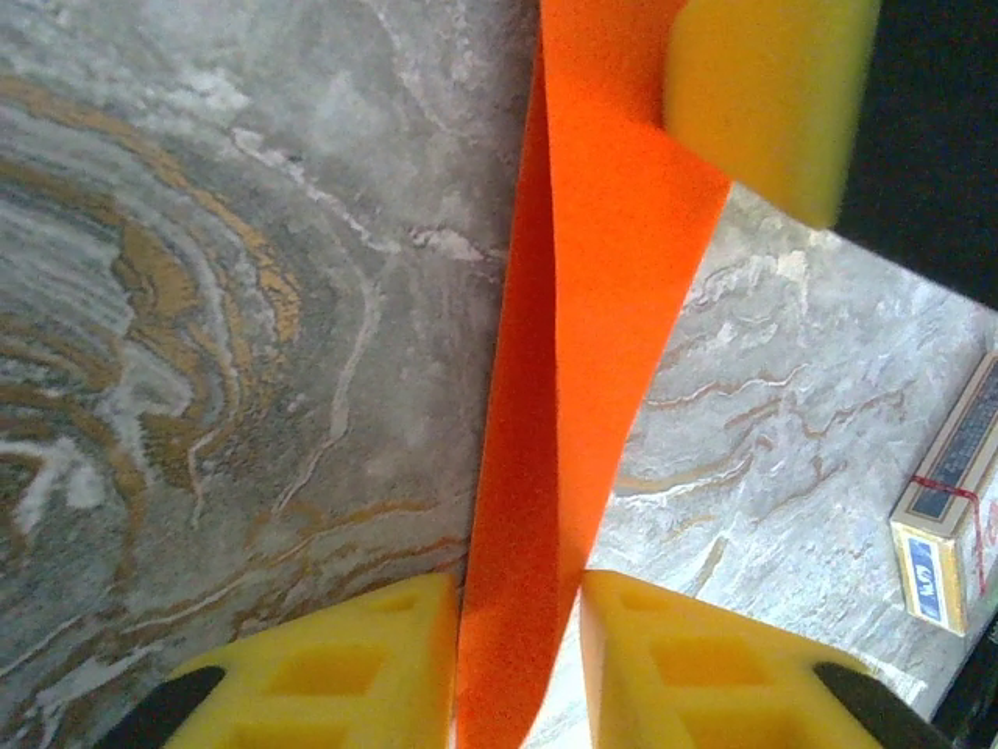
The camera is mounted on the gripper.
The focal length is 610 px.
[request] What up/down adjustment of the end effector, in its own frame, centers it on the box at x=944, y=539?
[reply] 58 mm down.
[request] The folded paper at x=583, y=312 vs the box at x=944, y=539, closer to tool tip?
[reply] The folded paper.
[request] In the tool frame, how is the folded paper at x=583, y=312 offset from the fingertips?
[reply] 10 mm to the right; 40 mm up; 20 mm forward.
